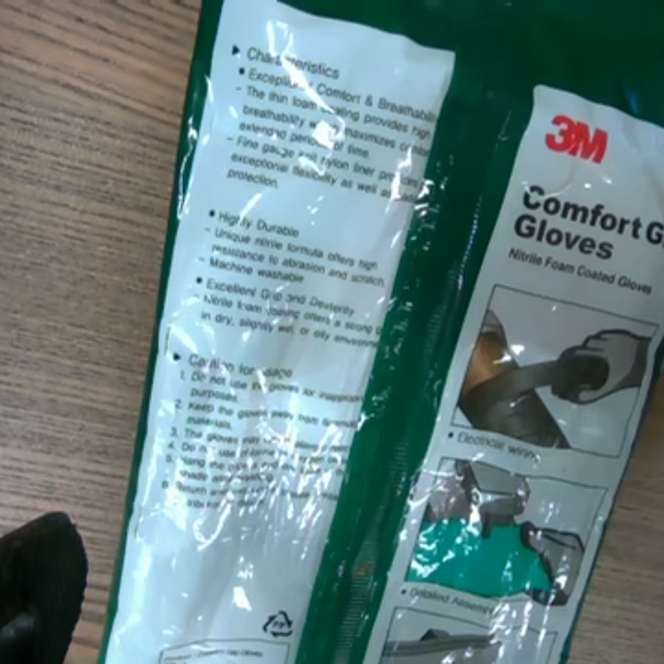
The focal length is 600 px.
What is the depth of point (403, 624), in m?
0.167
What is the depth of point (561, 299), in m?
0.152
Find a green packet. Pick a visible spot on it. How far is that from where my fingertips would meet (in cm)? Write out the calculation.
Where the fingertips would meet: pixel (391, 545), depth ≈ 9.5 cm
Green packet: pixel (458, 155), depth ≈ 13.9 cm
Ahead = object depth − fingertip depth = 13.9 − 9.5 = 4.4 cm
Right of the fingertips ≈ 1.5 cm
Down from the fingertips ≈ -7.5 cm
Straight-line distance = √(ahead² + right² + down²) = √(4.4² + 1.5² + (-7.5)²) = 8.8 cm
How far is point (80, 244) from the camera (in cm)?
14.5
